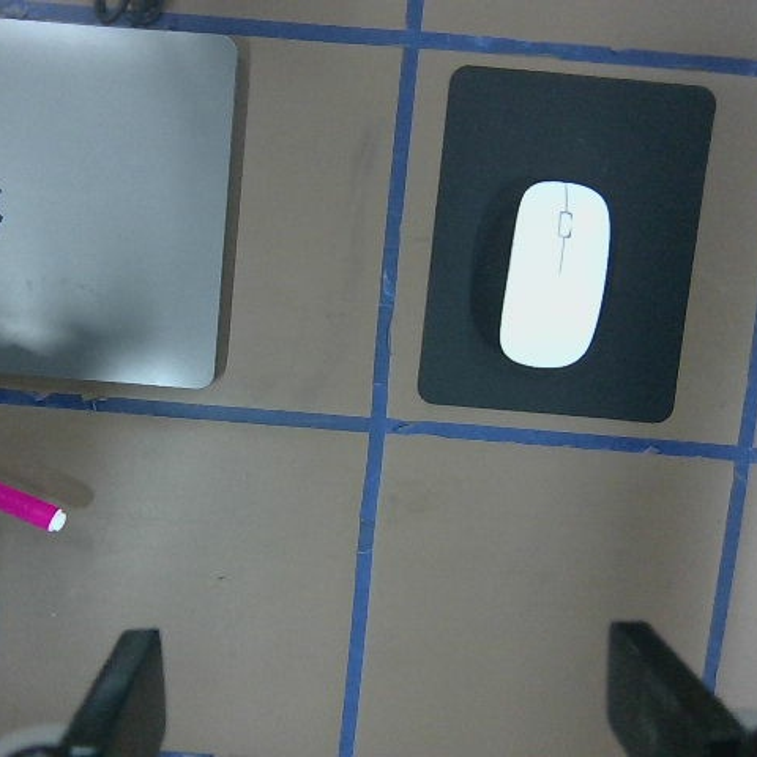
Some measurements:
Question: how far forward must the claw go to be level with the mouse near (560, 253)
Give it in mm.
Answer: 290 mm.

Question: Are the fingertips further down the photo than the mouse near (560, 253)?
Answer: Yes.

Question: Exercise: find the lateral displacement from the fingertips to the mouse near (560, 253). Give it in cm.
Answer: 12.7 cm to the right, more or less.

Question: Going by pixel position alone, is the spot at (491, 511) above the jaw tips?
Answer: Yes.

